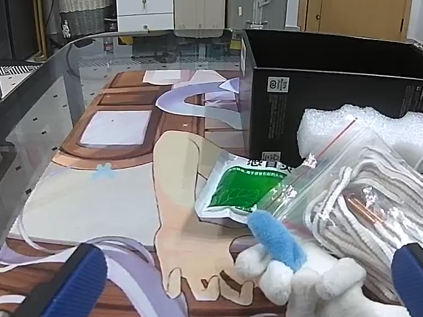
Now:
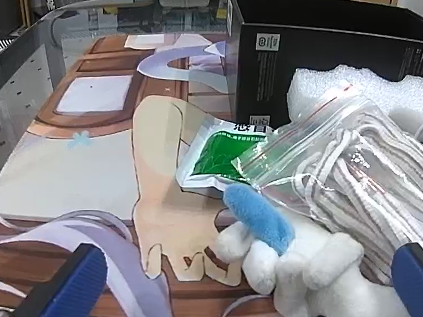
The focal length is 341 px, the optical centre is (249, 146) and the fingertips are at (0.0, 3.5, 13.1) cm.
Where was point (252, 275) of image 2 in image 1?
[270, 288]
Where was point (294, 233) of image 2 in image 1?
[306, 256]
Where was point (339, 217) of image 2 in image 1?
[342, 246]
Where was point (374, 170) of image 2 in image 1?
[373, 202]
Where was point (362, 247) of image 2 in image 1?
[365, 270]
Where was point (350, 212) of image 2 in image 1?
[352, 242]
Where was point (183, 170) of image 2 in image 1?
[201, 202]
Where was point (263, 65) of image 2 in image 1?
[274, 105]
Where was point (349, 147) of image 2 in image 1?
[349, 184]
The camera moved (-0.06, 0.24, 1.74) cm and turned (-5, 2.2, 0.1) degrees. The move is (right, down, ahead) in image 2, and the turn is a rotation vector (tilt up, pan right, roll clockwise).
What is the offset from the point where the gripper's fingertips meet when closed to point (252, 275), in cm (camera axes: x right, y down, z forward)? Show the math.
Same point in image 1: (270, 288)
Lens distortion: too large to triangulate
Estimated depth ≈ 11.3 cm
Right of the camera ≈ 0.1 cm
Down from the camera ≈ 4.5 cm
From the fingertips = (right, down, depth) - fingertips = (0.1, 4.5, 11.3) - (0.0, 3.5, 13.1) = (0.1, 1.0, -1.8) cm
Between the fingers? yes
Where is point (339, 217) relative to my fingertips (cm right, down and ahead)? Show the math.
Same point in image 1: (342, 246)
Lens distortion: too large to triangulate
Estimated depth ≈ 12.3 cm
Right of the camera = (x - centre x) · depth / focal length = (339 - 249) · 12.3 / 341 = 3.2 cm
Down from the camera = (y - centre y) · depth / focal length = (217 - 146) · 12.3 / 341 = 2.6 cm
From the fingertips = (right, down, depth) - fingertips = (3.2, 2.6, 12.3) - (0.0, 3.5, 13.1) = (3.2, -0.9, -0.8) cm
Between the fingers? maybe
